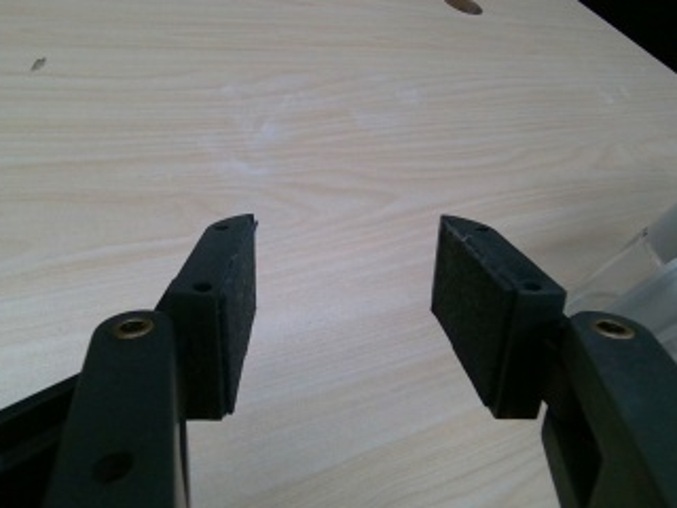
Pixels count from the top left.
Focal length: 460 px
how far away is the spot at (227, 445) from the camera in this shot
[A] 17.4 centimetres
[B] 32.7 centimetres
A

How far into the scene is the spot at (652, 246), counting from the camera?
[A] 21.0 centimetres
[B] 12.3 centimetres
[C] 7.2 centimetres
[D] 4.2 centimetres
A

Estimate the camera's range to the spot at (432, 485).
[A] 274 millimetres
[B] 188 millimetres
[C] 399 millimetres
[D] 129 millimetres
B

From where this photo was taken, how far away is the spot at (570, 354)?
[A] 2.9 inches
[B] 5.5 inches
A

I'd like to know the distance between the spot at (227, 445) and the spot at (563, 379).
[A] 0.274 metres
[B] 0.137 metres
B

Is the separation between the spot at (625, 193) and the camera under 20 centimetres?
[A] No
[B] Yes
A

